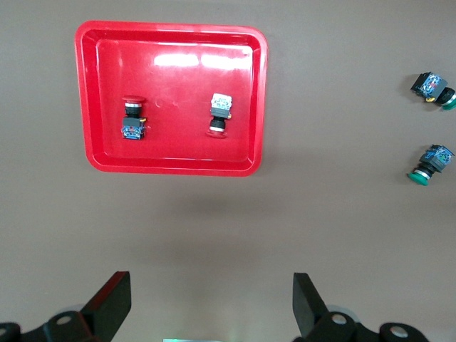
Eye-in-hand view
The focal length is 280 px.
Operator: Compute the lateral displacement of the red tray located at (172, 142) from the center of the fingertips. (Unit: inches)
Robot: Left by 4.1 inches
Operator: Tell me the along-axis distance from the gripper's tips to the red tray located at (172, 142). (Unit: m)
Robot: 0.389 meters
